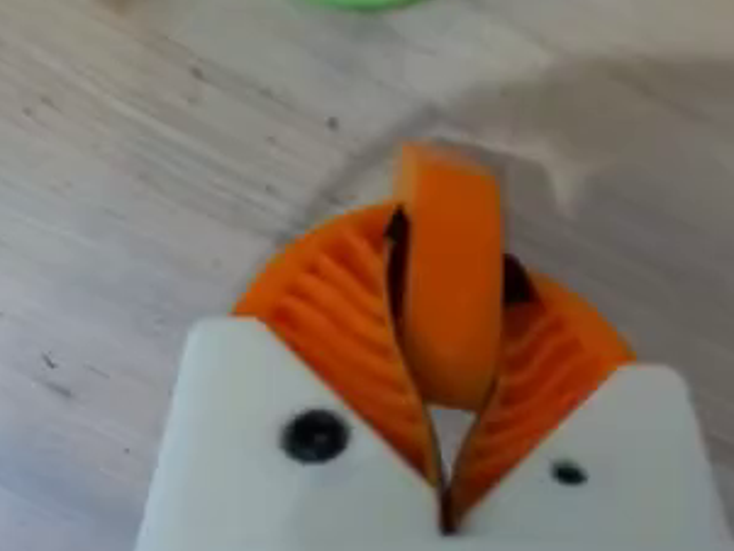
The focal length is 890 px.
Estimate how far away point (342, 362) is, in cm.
16.2
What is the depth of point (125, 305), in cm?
28.8
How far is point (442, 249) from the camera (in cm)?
18.2
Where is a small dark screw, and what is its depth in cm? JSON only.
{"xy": [315, 435], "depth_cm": 14.3}
